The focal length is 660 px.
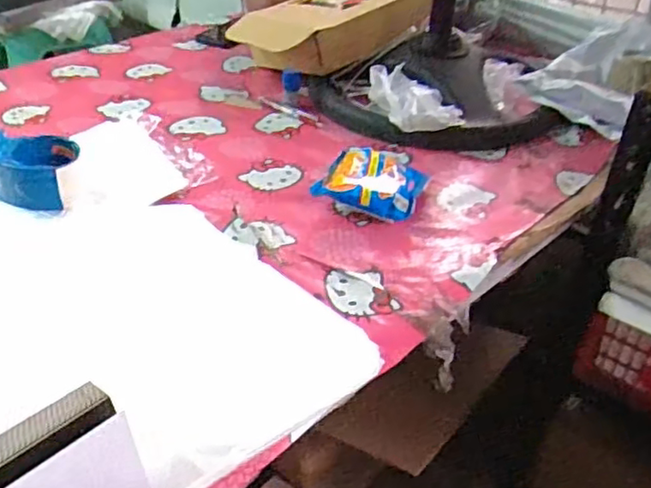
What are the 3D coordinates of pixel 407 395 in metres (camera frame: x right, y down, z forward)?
(0.134, 0.250, 1.084)

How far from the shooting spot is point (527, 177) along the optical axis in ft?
2.786

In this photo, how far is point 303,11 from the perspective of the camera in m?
1.045

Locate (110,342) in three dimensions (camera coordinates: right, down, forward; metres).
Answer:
(-0.190, 0.088, 0.579)

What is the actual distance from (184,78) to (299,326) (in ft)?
2.125

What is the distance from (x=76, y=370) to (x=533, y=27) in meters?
1.007

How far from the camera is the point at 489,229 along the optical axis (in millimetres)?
747

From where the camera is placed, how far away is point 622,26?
107.7 cm

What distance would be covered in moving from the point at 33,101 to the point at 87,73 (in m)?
0.128

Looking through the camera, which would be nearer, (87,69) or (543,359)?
(543,359)

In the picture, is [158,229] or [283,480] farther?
[283,480]

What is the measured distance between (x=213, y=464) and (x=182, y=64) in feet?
2.757

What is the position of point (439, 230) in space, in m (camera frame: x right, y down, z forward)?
(0.131, -0.015, 0.756)

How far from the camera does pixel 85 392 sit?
1.332 ft

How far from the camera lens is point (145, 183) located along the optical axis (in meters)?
0.790

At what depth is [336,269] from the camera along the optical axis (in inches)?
27.19

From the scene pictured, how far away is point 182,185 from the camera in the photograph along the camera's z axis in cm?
80.3

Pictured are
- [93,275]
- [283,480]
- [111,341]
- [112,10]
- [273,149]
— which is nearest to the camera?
[111,341]

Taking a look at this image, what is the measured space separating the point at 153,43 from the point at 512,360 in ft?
2.837

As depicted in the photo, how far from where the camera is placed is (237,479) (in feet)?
1.642

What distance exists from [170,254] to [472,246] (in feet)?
1.069

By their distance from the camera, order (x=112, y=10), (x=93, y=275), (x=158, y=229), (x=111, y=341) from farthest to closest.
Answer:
(x=112, y=10)
(x=158, y=229)
(x=93, y=275)
(x=111, y=341)

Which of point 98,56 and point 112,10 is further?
point 112,10
